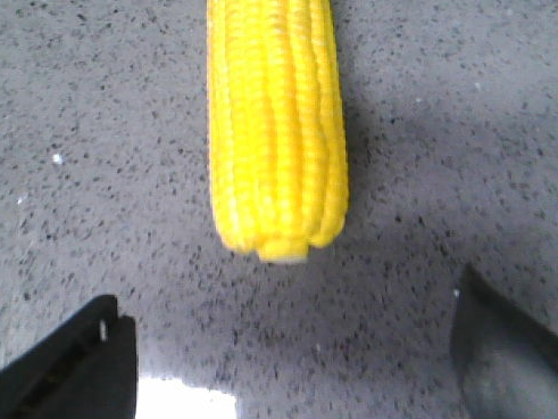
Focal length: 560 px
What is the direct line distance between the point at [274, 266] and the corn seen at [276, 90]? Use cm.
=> Approx. 7.5 cm
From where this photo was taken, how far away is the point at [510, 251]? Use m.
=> Approx. 0.235 m
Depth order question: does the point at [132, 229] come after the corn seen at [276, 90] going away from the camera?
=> Yes
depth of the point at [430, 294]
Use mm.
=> Approx. 232 mm
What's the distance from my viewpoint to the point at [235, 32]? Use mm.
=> Approx. 200 mm
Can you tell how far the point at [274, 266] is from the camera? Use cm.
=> Approx. 23.1 cm
